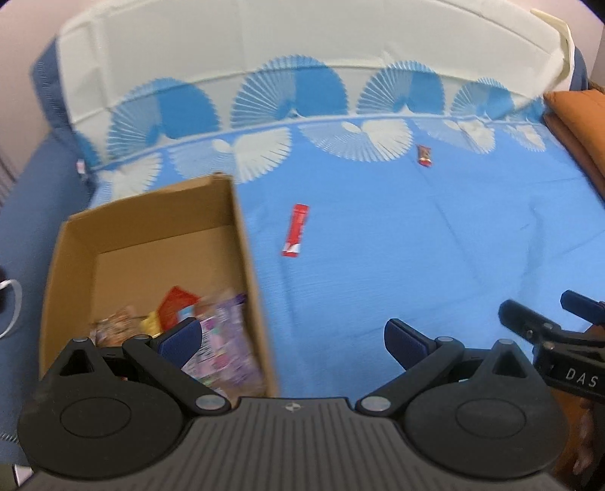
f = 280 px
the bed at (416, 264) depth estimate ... 0.414 m
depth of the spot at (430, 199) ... 0.484 m
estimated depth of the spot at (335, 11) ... 0.421 m
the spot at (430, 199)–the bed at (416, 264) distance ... 0.152 m
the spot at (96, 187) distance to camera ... 0.526 m
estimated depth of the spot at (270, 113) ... 0.570 m
